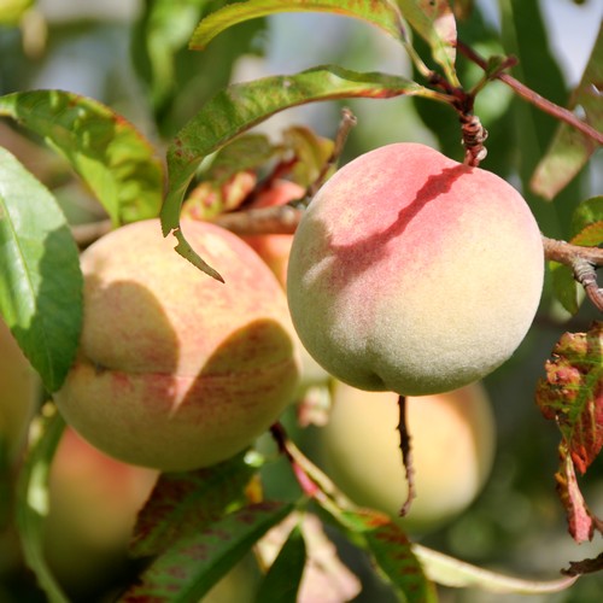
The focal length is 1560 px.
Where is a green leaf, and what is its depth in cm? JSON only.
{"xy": [256, 110], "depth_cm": 39.7}
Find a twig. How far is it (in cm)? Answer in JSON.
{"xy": [405, 455], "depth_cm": 44.9}
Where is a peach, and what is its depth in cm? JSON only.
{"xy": [415, 271], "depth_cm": 40.0}
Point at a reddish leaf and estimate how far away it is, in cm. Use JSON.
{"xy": [188, 504], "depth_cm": 52.1}
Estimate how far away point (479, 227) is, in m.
0.404
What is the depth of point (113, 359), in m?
0.459
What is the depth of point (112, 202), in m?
0.510
